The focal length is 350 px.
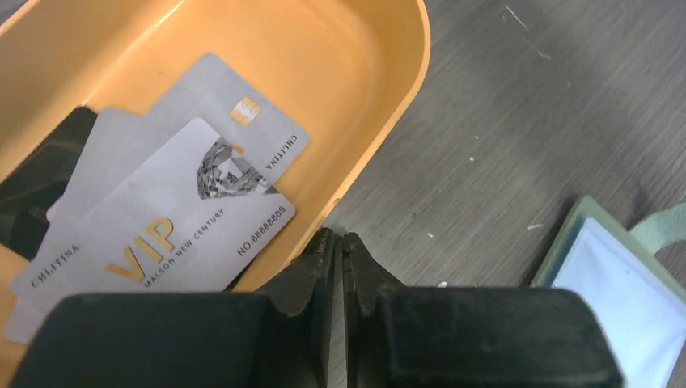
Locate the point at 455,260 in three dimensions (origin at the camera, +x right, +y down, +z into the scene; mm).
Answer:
(54, 31, 169)

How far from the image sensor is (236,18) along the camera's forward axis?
14.6 cm

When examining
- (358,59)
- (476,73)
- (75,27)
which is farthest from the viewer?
(476,73)

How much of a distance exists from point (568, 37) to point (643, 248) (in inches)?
5.00

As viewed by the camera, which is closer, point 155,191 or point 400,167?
point 155,191

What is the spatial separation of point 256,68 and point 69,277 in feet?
0.346

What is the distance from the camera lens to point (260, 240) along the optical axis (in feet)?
0.449

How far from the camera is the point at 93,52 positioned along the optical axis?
5.07 inches

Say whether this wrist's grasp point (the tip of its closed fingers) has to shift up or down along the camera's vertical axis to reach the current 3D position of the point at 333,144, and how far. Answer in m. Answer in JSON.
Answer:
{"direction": "up", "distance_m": 0.040}

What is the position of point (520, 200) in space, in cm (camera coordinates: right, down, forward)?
(9.2, 0.2, 18.1)

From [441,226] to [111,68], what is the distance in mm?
155

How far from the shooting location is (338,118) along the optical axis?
152 millimetres

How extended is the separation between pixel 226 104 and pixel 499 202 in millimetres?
138

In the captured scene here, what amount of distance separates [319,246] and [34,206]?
104 mm

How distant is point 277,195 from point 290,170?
0.013 meters

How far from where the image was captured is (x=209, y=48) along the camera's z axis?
14.3 cm

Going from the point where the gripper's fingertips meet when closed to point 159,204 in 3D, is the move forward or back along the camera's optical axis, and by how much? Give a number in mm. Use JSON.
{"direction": "back", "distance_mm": 19}

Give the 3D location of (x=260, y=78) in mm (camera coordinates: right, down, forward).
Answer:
(-34, -50, 147)

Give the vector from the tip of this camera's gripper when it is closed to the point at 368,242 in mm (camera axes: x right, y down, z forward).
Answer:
(14, 3, 9)

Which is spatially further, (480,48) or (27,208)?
(480,48)

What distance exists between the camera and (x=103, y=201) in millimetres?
127

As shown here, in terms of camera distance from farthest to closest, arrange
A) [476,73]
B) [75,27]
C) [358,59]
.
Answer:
[476,73], [358,59], [75,27]

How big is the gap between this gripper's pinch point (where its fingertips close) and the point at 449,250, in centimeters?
5.8

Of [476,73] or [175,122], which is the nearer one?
[175,122]

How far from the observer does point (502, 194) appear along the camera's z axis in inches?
7.01

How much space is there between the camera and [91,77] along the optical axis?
131 mm

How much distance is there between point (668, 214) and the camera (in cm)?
20.5
